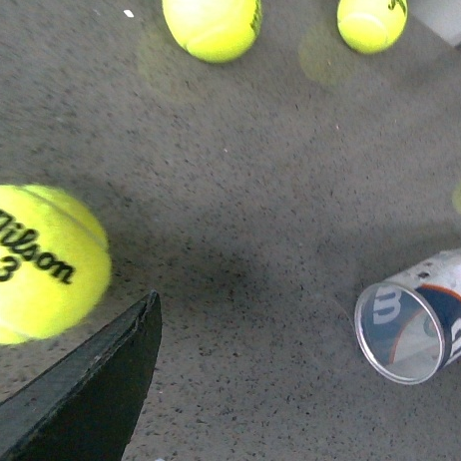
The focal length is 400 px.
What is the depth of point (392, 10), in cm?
36.8
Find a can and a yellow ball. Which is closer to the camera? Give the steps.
Can: pixel (440, 293), depth: about 28.0 cm
Yellow ball: pixel (37, 256), depth: about 15.2 cm
Comparison: 15.2 < 28.0
Closer: yellow ball
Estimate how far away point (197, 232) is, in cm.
25.8
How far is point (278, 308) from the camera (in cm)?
28.1
